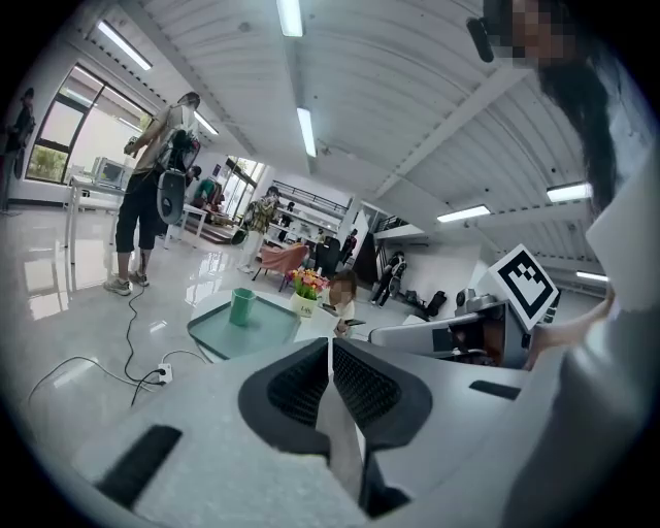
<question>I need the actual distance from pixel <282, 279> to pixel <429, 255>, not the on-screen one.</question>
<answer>It comes to 500.5 centimeters.</answer>
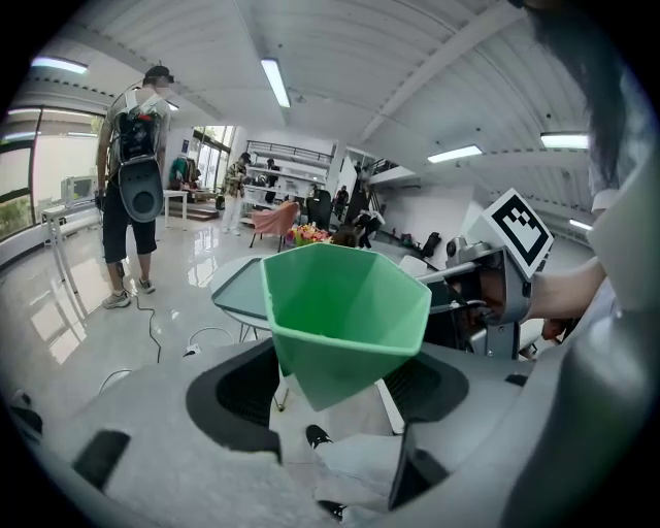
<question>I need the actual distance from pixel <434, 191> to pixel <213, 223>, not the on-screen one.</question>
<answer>It comes to 644.9 centimeters.</answer>
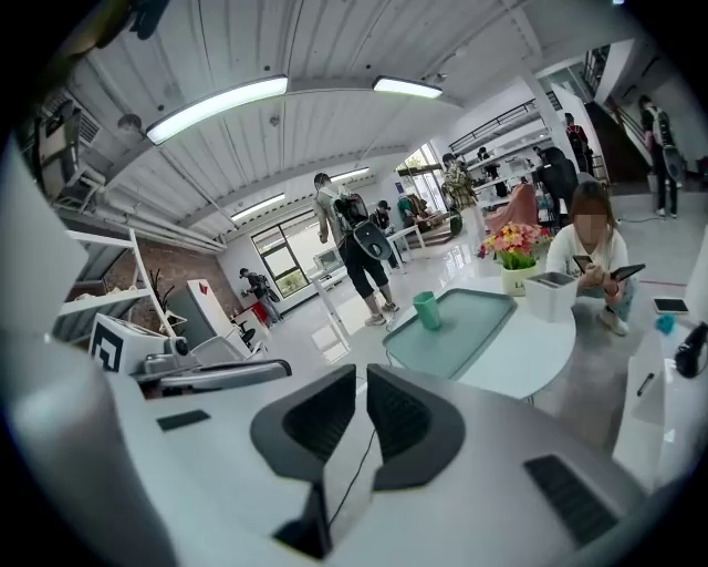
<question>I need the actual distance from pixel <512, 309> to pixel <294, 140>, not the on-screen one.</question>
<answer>It comes to 316.3 centimeters.</answer>
